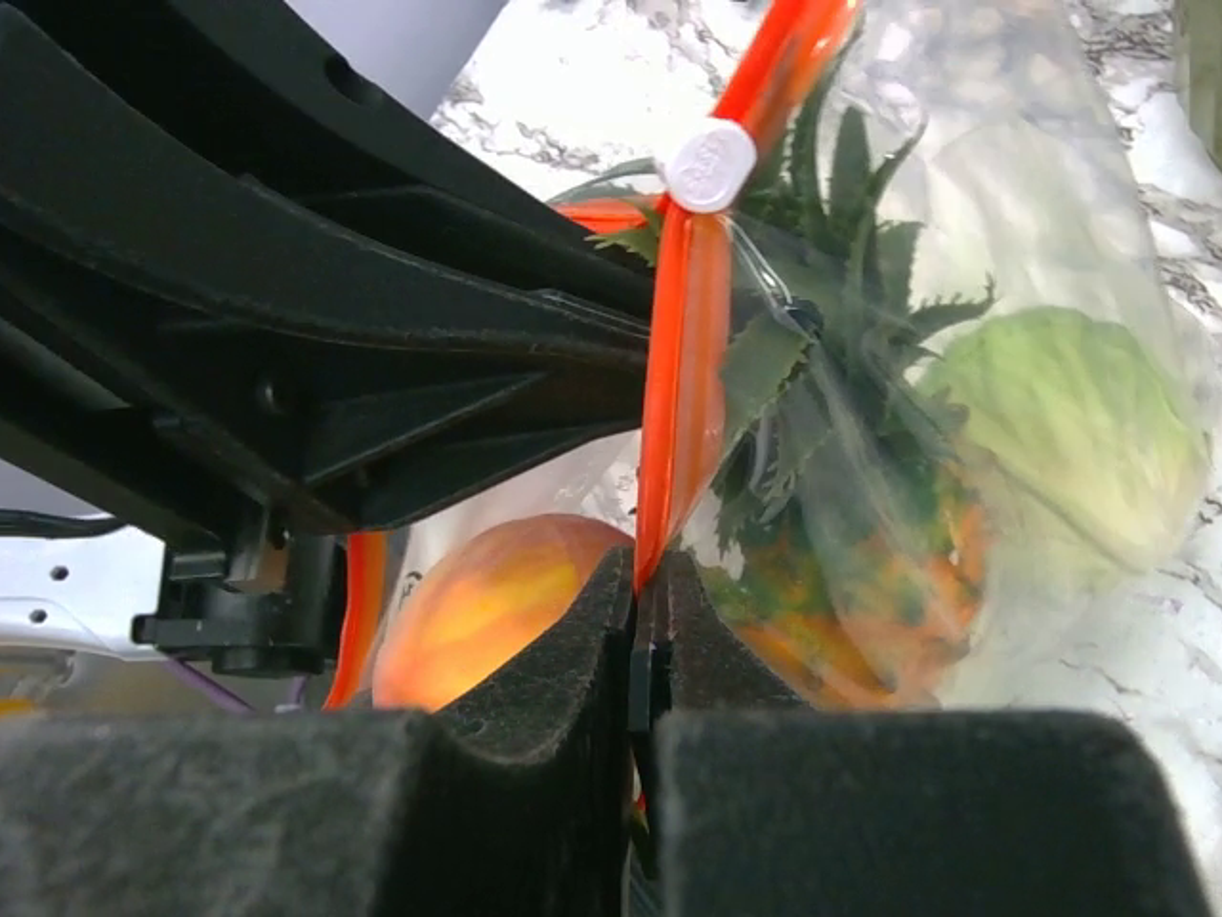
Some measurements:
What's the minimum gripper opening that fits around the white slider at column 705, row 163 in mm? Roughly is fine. 16 mm
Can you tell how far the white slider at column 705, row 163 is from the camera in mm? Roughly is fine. 139 mm
